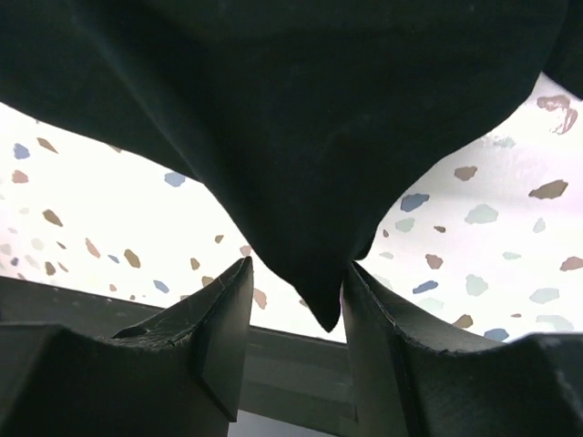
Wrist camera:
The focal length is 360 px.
the point at (298, 357) depth value (mm) = 282
estimated depth of the point at (557, 214) (mm) = 171
the point at (426, 56) camera depth (mm) = 153
farther object (the point at (133, 50) | the point at (418, 301)) = point at (418, 301)
the point at (410, 217) depth from viewpoint (mm) = 196
the point at (210, 310) observed depth (mm) = 89
estimated 3D distance, the point at (210, 310) to the point at (426, 56) (mm) = 137
